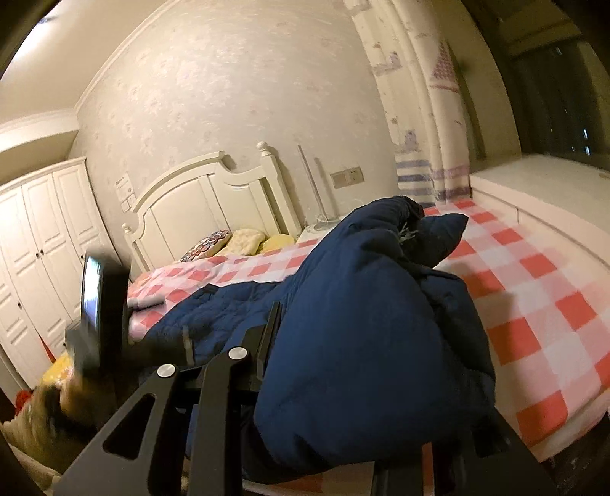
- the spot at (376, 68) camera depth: 84 cm
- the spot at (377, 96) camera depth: 111 cm
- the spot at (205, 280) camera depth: 66 cm
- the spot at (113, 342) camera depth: 14 cm
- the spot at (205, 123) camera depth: 127 cm
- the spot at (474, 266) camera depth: 31 cm
